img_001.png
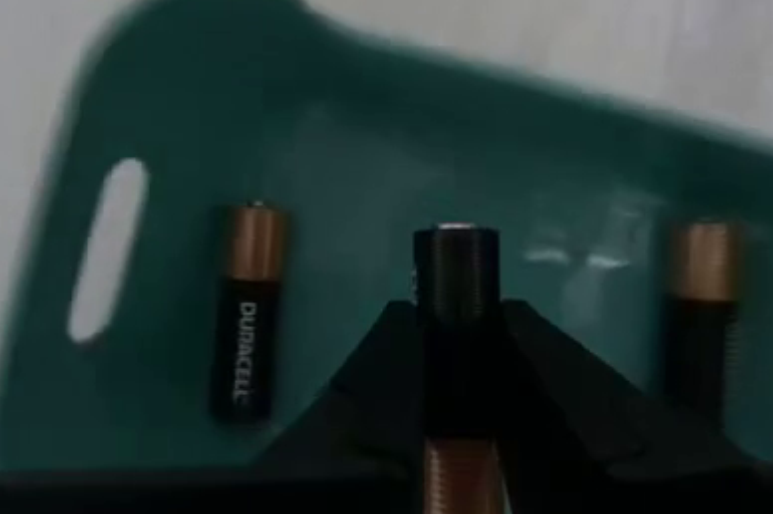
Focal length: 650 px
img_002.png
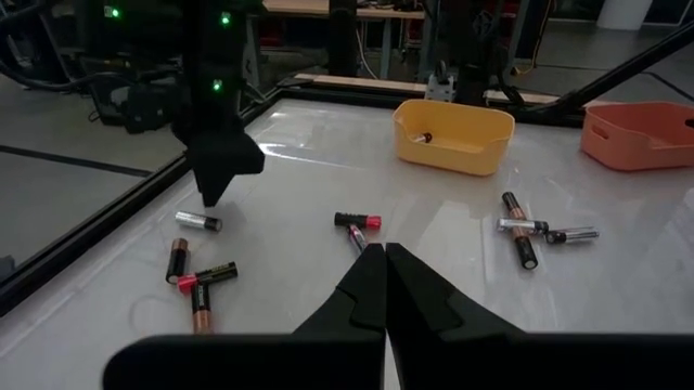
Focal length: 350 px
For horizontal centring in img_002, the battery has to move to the right.
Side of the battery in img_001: left.
